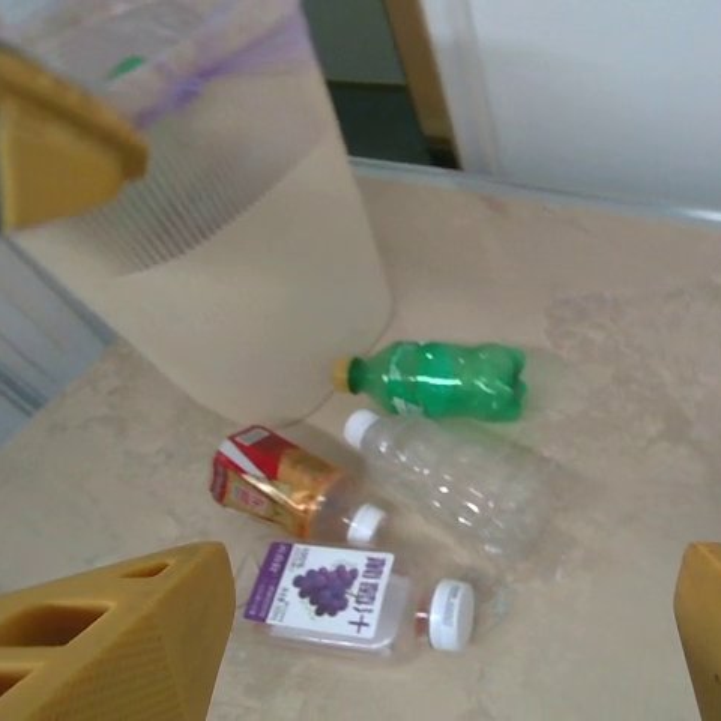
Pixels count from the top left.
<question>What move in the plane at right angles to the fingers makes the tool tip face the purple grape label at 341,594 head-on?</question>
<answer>7 cm left, 23 cm down.</answer>
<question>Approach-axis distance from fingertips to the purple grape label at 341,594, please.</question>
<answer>About 19 cm.</answer>
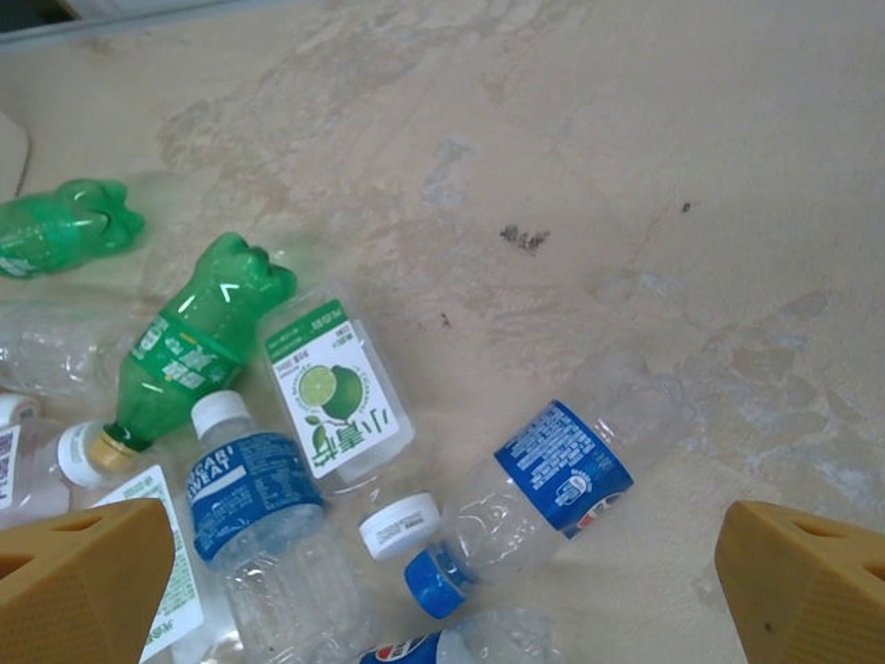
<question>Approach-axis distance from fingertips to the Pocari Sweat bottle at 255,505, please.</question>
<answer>About 13 cm.</answer>
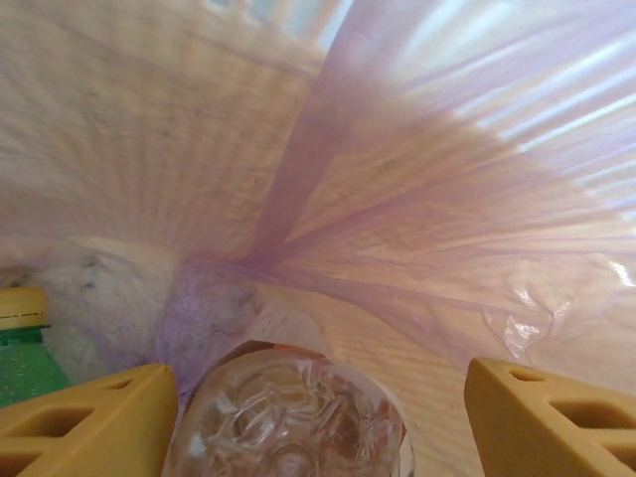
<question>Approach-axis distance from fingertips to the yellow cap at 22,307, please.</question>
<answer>About 6 cm.</answer>
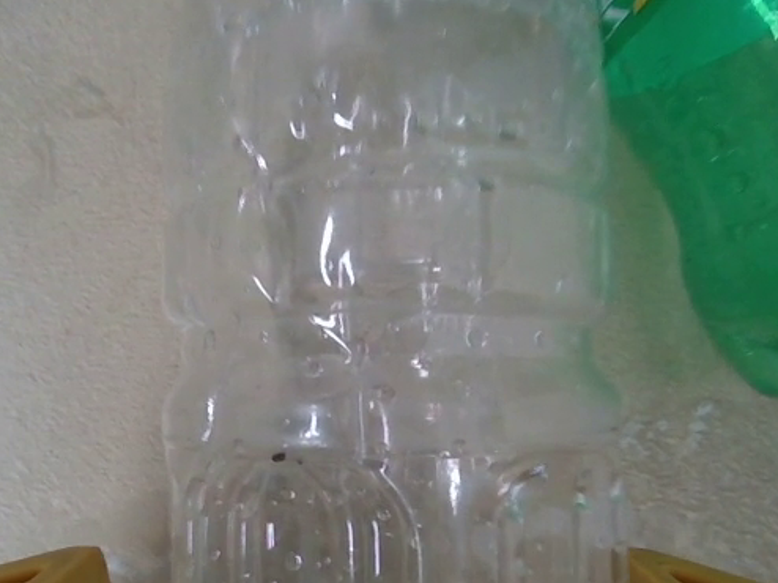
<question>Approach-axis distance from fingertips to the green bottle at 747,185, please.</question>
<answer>About 4 cm.</answer>
